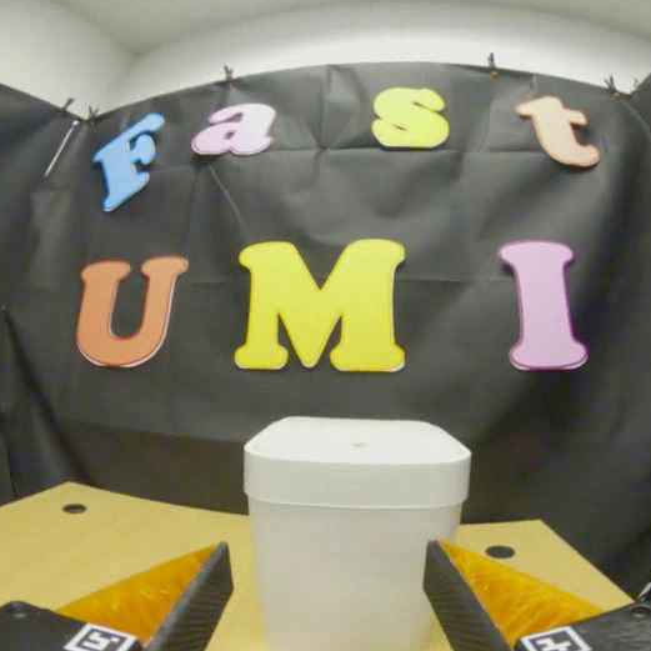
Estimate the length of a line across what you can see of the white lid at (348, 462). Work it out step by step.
True size ≈ 18.4 cm
Edge pixels: (244, 459), (468, 467)
Size in pixels = √((468 - 244)² + (467 - 459)²) = 224 px
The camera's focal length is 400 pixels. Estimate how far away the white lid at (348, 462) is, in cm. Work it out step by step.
Distance from the camera = focal length · true size / size in pixels = 400 · 18.4 / 224 = 32.9 cm
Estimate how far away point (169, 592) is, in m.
0.098
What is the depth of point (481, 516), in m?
0.750
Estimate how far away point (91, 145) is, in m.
0.877
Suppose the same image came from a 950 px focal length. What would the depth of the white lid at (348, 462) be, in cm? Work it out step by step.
Distance from the camera = focal length · true size / size in pixels = 950 · 18.4 / 224 = 78.0 cm
